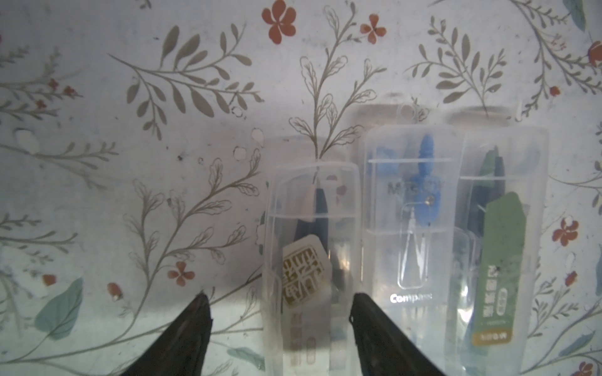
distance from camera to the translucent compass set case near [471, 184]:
10 centimeters
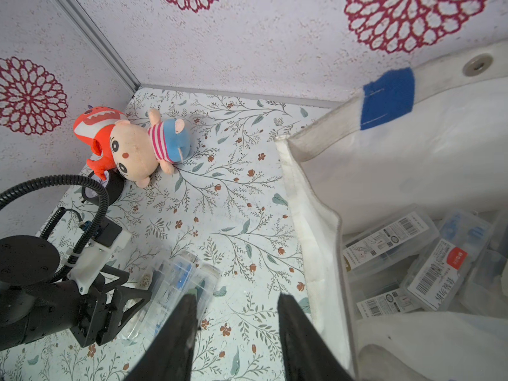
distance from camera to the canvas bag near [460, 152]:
22 centimeters
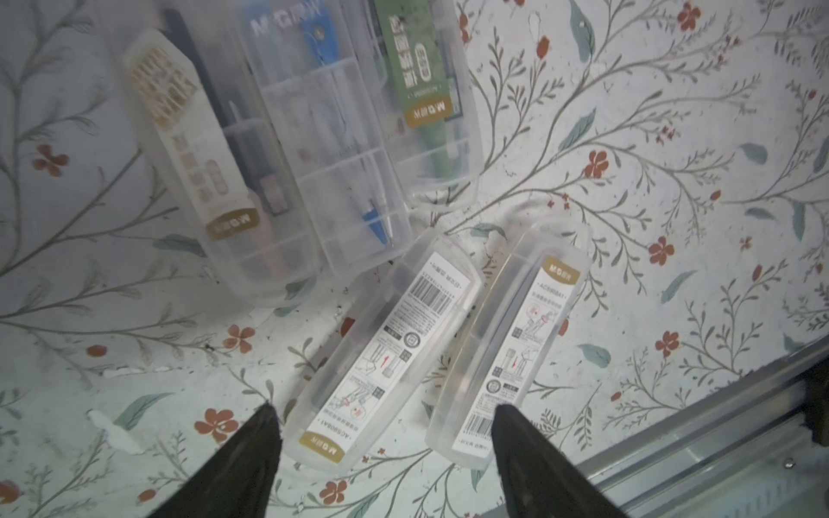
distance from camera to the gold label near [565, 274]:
15 centimeters
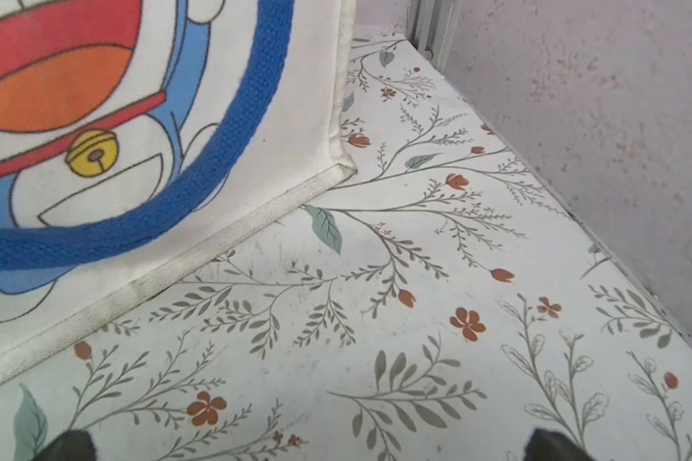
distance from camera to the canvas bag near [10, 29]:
14 centimeters
